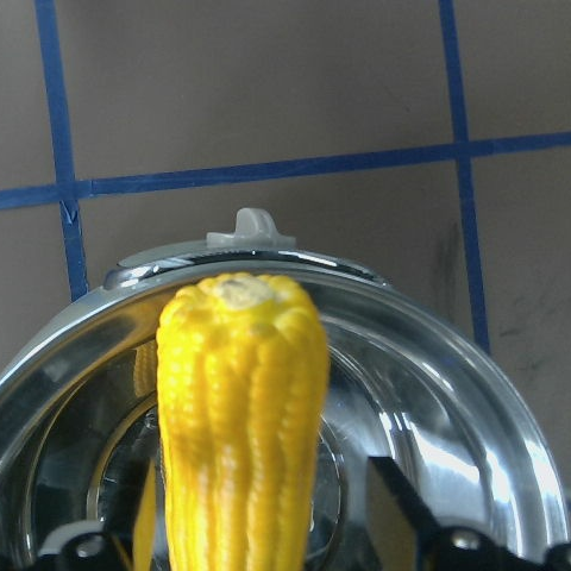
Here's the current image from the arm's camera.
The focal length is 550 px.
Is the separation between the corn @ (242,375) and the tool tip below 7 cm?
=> Yep.
